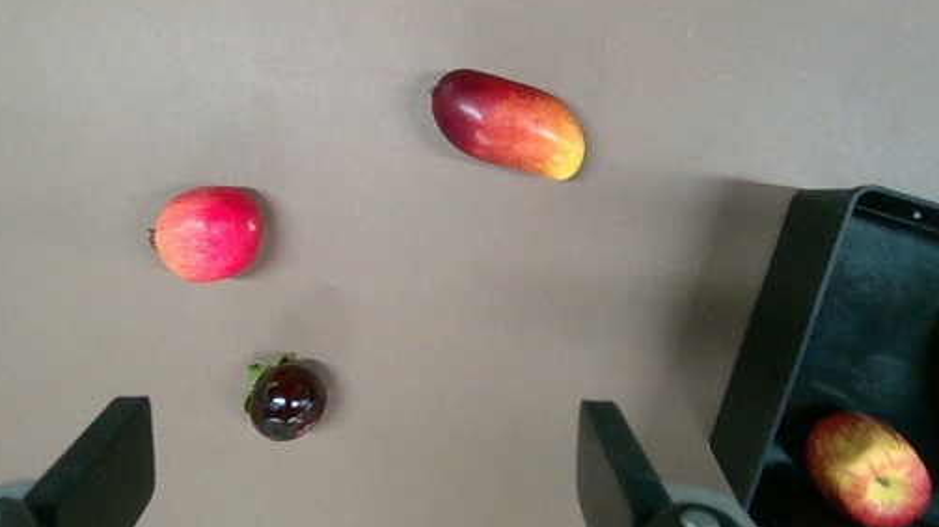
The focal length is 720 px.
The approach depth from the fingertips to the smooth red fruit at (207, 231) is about 36.6 cm.
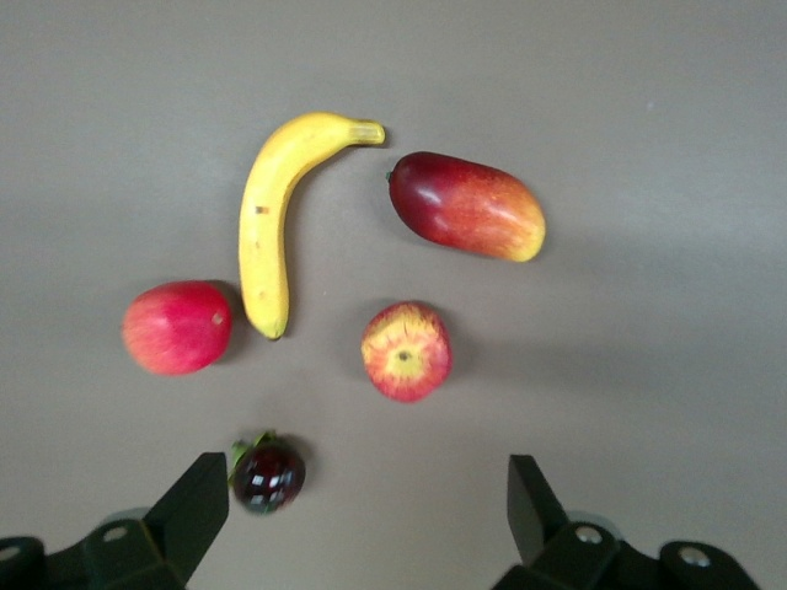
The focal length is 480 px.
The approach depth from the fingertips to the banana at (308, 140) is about 20.3 cm.
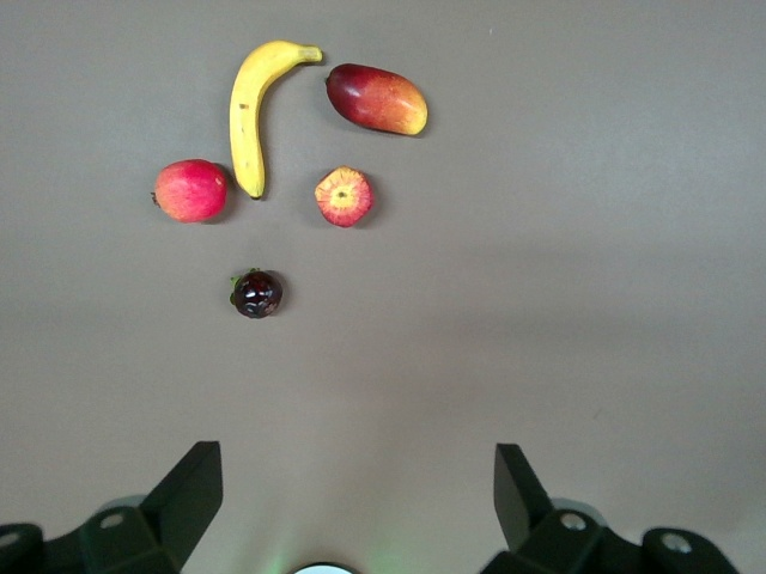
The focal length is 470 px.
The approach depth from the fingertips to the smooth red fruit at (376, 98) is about 37.4 cm.
